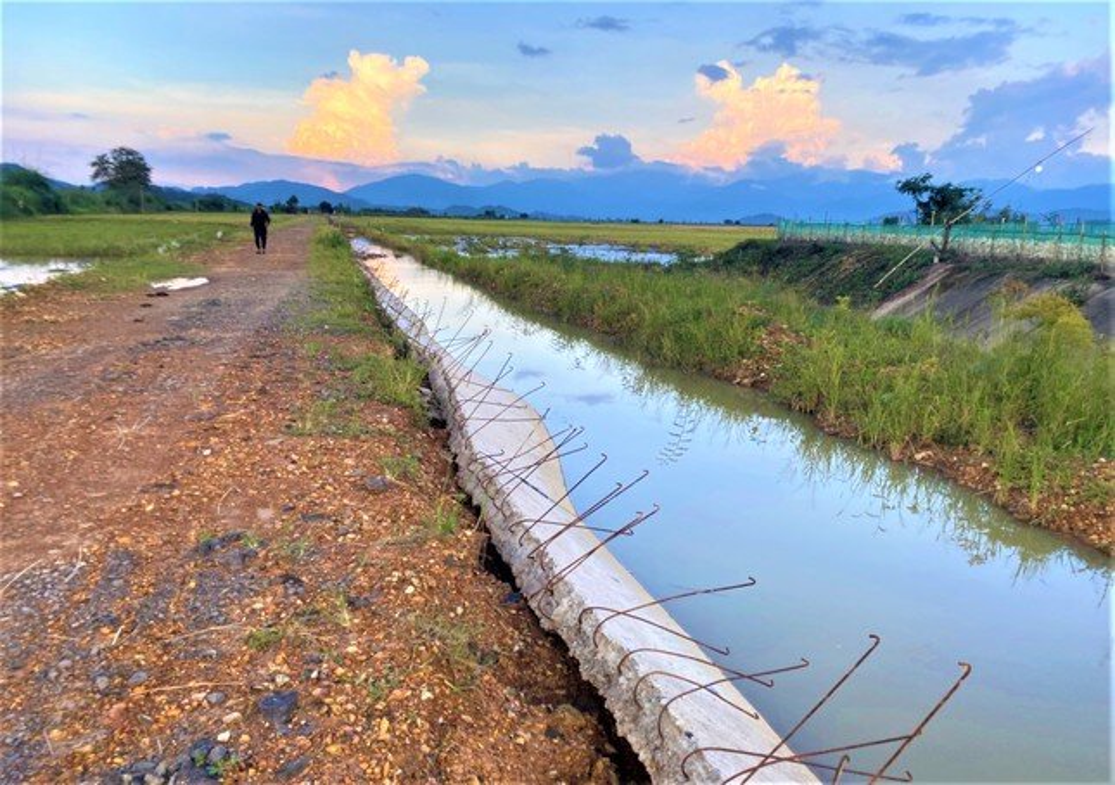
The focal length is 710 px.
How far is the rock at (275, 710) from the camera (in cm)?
252.7
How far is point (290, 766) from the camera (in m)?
2.27
